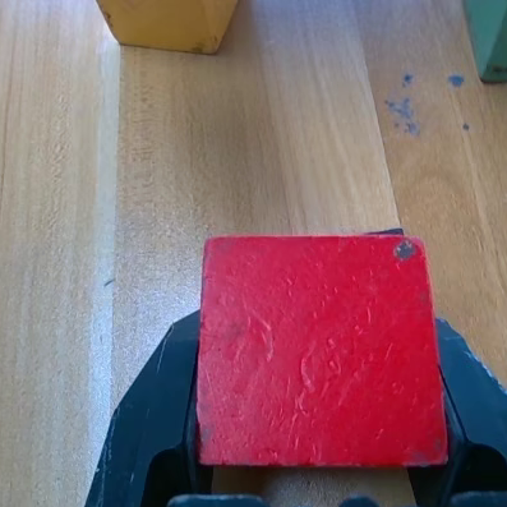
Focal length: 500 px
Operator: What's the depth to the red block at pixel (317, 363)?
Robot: Approximately 9.2 centimetres.
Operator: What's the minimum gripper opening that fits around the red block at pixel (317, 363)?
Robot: It's about 4.4 centimetres across.
